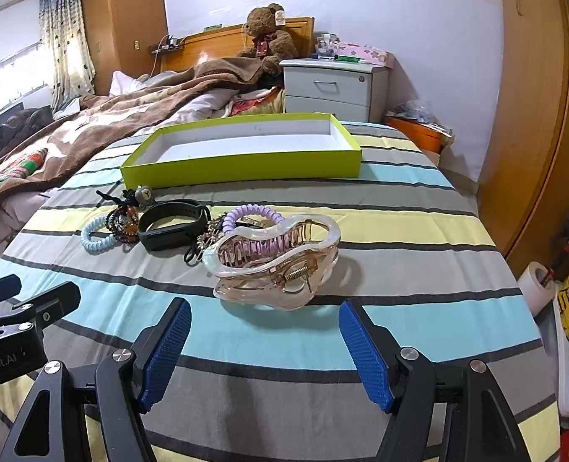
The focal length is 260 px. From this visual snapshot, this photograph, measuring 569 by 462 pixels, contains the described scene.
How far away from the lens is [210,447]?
0.090 m

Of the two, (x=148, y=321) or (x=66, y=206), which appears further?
(x=66, y=206)

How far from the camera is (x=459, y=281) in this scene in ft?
0.543

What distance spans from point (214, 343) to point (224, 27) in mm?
1949

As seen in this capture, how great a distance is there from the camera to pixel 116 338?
13.2 cm

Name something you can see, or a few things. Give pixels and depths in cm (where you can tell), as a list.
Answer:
- black wristband (172,223)
- light blue coil hair tie (99,243)
- empty lime-green box (244,164): 26.0 cm
- purple coil tie (257,212)
- dark beaded bracelet (125,223)
- floor (466,184): 120.5 cm

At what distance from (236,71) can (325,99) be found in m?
0.448

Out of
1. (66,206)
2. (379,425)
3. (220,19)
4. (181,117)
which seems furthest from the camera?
(220,19)

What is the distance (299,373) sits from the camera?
0.125m

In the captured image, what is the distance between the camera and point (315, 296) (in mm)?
164

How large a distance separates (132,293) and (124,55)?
2324 millimetres

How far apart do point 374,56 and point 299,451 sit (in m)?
1.367

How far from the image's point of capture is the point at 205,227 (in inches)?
8.06

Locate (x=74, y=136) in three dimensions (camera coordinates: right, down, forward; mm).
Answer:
(-812, -385, 712)

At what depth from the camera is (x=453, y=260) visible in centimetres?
18.2

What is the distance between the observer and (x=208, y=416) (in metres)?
0.104

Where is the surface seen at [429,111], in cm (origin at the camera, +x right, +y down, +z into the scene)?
(77.4, -62.4, 109.7)

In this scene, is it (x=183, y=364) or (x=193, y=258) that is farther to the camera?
(x=193, y=258)
